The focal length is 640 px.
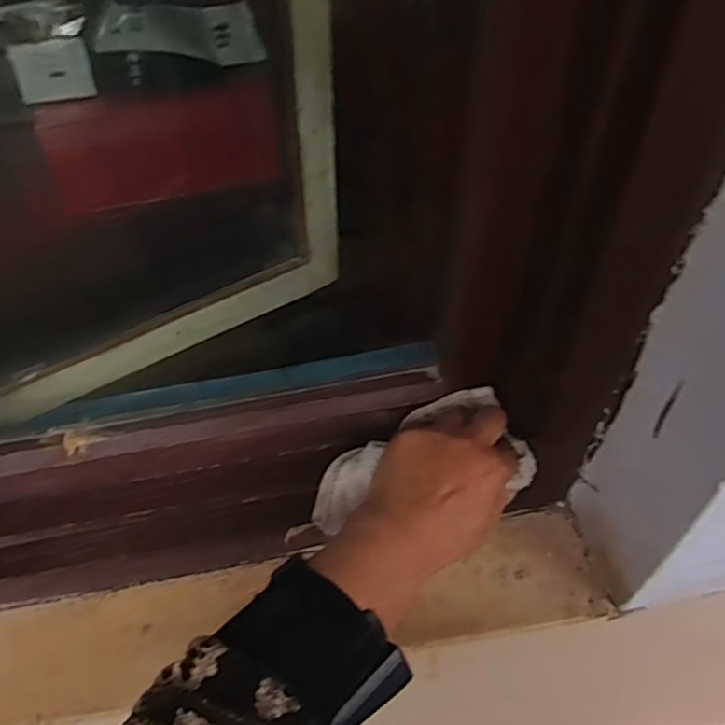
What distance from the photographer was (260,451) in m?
0.50

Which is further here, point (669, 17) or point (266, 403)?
point (266, 403)

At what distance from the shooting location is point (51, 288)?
3.060 feet

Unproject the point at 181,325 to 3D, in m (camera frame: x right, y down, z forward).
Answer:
(-0.165, -0.032, 0.582)

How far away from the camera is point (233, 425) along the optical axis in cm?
49.0

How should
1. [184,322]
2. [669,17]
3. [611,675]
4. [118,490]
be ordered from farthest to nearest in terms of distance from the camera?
1. [611,675]
2. [184,322]
3. [118,490]
4. [669,17]

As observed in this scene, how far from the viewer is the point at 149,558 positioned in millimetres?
472

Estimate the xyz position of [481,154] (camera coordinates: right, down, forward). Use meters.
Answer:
(0.065, -0.113, 0.373)

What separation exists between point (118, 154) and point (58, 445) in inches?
24.95

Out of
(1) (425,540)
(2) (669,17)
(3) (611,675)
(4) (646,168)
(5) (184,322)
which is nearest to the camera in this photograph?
(2) (669,17)

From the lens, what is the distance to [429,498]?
0.39 m

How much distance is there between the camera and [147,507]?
476 millimetres

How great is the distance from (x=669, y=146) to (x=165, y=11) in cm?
91.4

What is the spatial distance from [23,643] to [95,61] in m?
0.78

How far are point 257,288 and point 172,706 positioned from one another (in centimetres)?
40.2

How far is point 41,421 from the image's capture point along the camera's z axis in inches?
23.00

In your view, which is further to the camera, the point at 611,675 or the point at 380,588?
the point at 611,675

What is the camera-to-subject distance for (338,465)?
453 mm

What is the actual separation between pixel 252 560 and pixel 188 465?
0.292 ft

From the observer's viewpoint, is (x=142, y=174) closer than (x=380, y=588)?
No

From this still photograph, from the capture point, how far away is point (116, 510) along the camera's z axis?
47.0cm

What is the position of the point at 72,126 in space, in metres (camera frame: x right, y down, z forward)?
(-0.411, -0.328, 0.923)

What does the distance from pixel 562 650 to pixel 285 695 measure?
1.01 metres
